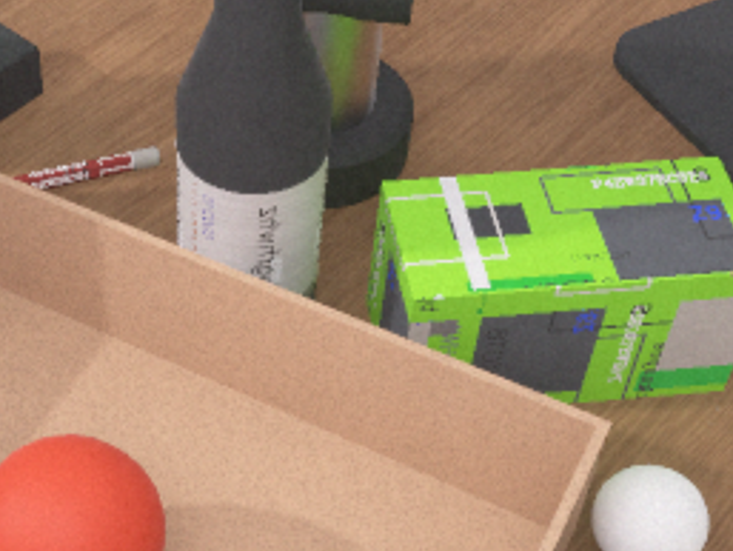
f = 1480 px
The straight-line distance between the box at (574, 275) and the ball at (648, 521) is four inches.
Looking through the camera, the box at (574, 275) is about twenty-four inches away.
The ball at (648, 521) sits twenty-three inches from the camera.
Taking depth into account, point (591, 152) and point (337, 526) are ten inches apart.
